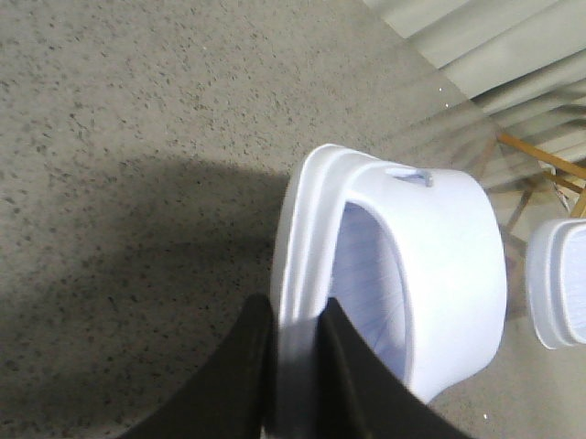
Depth-wise, which is further back, the surface at (93, 217) or the surface at (468, 137)? the surface at (468, 137)
Of the two, the surface at (407, 31) and the surface at (109, 362), which is closest to the camera? the surface at (109, 362)
Any idea how far the surface at (431, 149) is from the surface at (468, 137) in cm? about 21.3cm
Estimate how far the surface at (109, 362) lies from the surface at (93, 217) in the physical scene. I need it in cm. about 5.7cm
Compare the surface at (129, 227) with the surface at (431, 149): which one is closer to the camera? the surface at (129, 227)
At what distance from the camera does the surface at (223, 213) appear in cm? about 24.5cm
